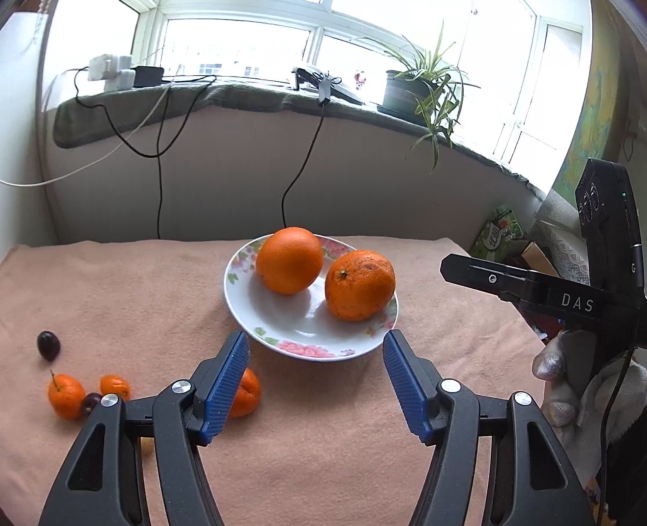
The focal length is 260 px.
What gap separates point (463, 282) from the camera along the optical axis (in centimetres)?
14.8

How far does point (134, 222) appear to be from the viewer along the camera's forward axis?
38.6 cm

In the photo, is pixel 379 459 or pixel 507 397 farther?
pixel 507 397

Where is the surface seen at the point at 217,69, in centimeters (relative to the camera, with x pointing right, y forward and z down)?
(-45.4, 85.0, -85.4)

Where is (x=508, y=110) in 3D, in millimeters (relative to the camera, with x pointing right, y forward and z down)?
(1402, 1362, -1150)

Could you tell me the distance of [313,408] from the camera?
0.190m

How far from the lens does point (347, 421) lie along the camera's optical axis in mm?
184

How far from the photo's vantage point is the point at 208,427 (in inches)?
2.48

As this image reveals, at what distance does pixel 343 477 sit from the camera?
143mm

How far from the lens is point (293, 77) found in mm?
673

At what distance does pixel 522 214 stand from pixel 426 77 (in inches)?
29.03

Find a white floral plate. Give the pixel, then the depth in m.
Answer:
[278, 324], 0.241 m

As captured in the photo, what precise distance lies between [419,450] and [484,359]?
6.17 inches

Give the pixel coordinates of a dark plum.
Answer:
(48, 346)

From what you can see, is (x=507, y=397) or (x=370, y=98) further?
(x=370, y=98)

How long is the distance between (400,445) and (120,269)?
0.342 m

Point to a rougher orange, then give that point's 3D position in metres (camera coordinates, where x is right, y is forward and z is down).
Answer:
[359, 285], at (0.033, 0.234, 0.020)

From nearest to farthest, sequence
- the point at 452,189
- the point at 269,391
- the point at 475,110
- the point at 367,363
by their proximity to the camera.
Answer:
the point at 269,391, the point at 367,363, the point at 452,189, the point at 475,110

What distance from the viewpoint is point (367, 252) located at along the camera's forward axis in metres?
0.257

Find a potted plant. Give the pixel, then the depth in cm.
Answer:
(423, 93), 43.7 cm

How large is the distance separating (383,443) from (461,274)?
144 mm

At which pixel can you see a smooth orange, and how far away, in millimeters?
(288,260), 244 millimeters
